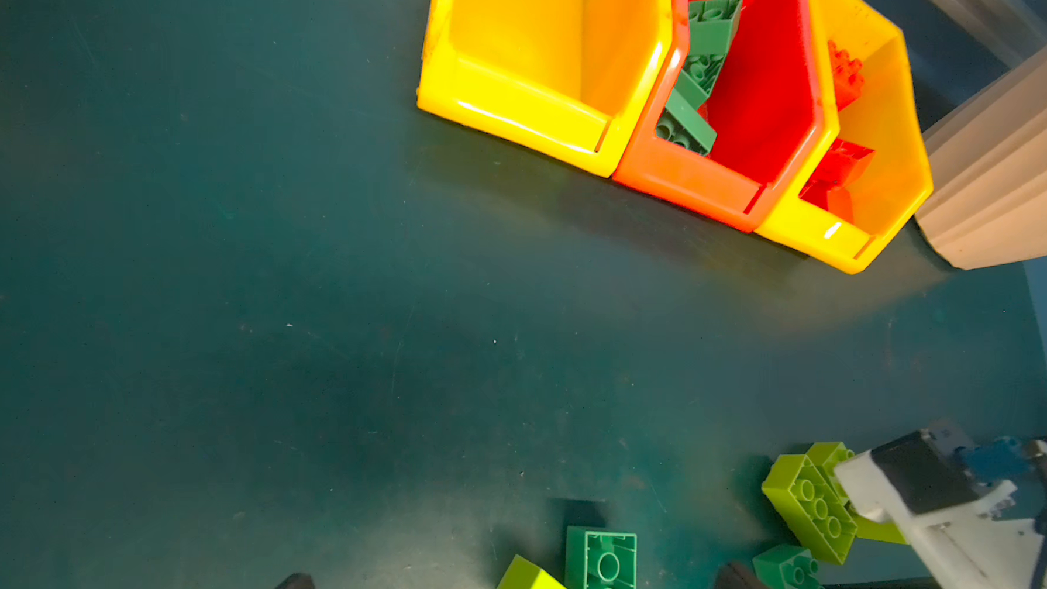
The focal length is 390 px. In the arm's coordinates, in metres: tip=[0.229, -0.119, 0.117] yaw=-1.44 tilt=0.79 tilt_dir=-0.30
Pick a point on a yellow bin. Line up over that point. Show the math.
Yellow bin: at (545, 53)
Where the gripper would land: (426, 501)
Offset right in the image ≈ 0.069 m
Offset up in the image ≈ 0.271 m
Image right, in the arm's axes = (cos(yaw), sin(yaw)) = (cos(-1.44), sin(-1.44)) = (0.130, -0.991)
Image up, in the arm's axes = (-sin(yaw), cos(yaw)) = (0.991, 0.130)
Move = offset right · image right + offset up · image up = 0.069 · (0.130, -0.991) + 0.271 · (0.991, 0.130) = (0.278, -0.033) m
Target = tip + move = (0.229, -0.119) + (0.278, -0.033) = (0.507, -0.152) m
Distance to move = √(0.278² + (-0.033)²) = 0.280 m
Lined up to begin with (within 0.02 m)? 0.280 ≥ 0.02, so no
